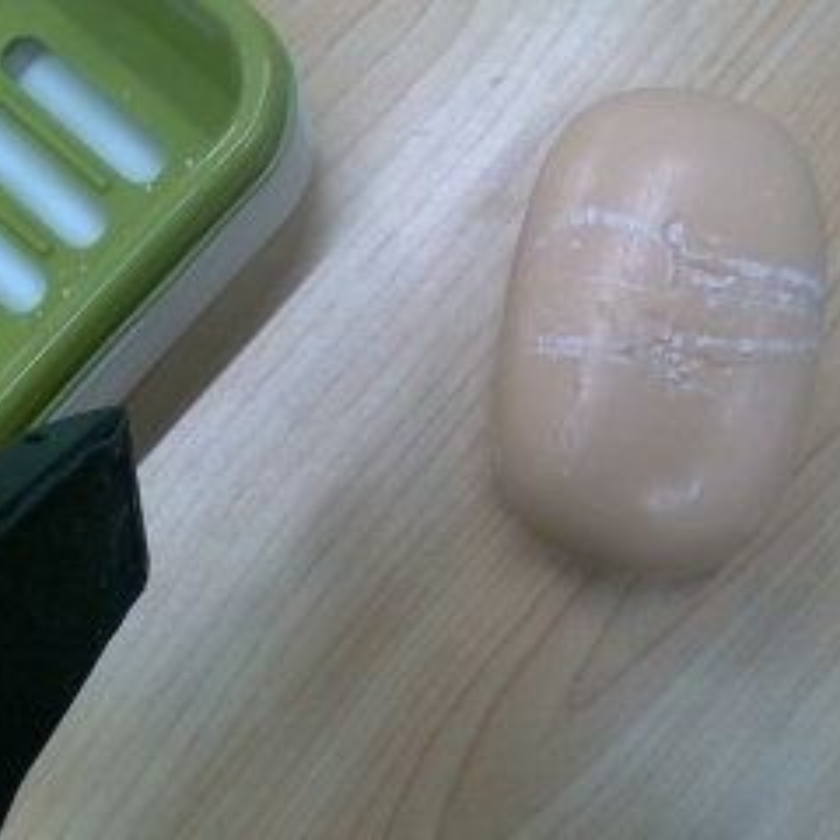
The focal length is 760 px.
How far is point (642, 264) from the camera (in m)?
0.132
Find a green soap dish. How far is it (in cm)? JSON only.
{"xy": [1, 173], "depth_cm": 15.4}
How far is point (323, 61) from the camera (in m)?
0.164
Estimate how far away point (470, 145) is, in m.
0.162
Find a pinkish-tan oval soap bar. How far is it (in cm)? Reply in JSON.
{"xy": [666, 281], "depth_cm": 13.1}
